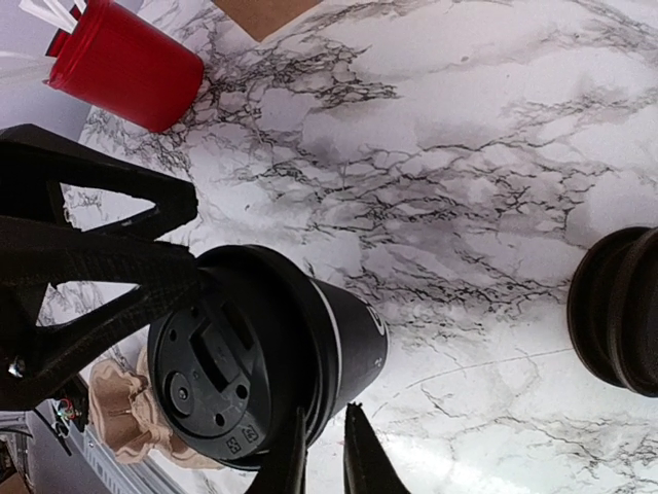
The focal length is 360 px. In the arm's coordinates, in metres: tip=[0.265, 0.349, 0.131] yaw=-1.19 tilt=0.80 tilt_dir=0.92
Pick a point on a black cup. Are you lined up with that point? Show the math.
Black cup: at (275, 340)
Where the gripper would land if lowered vertically: (324, 423)
Error right in the picture ≈ -0.014 m
Error up in the picture ≈ 0.025 m
Picture right, in the arm's axes = (cos(yaw), sin(yaw)) = (cos(-1.19), sin(-1.19)) = (0.372, -0.928)
Picture up, in the arm's axes = (-sin(yaw), cos(yaw)) = (0.928, 0.372)
Move = error right * picture right + error up * picture up = -0.014 * (0.372, -0.928) + 0.025 * (0.928, 0.372) = (0.018, 0.022) m
Goal = tip + move = (0.265, 0.349) + (0.018, 0.022) = (0.283, 0.371) m
Distance to move = sqrt(0.018^2 + 0.022^2) = 0.028 m
Lined up (within 0.02 m)? 0.028 >= 0.02, so no
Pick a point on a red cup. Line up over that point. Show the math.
Red cup: at (117, 64)
Where the gripper would land if lowered vertically: (324, 423)
Error right in the picture ≈ -0.219 m
Error up in the picture ≈ 0.249 m
Picture right, in the arm's axes = (cos(yaw), sin(yaw)) = (cos(-1.19), sin(-1.19)) = (0.372, -0.928)
Picture up, in the arm's axes = (-sin(yaw), cos(yaw)) = (0.928, 0.372)
Move = error right * picture right + error up * picture up = -0.219 * (0.372, -0.928) + 0.249 * (0.928, 0.372) = (0.150, 0.296) m
Goal = tip + move = (0.265, 0.349) + (0.150, 0.296) = (0.415, 0.645) m
Distance to move = sqrt(0.150^2 + 0.296^2) = 0.332 m
Lined up to begin with (within 0.02 m)? 0.332 >= 0.02, so no
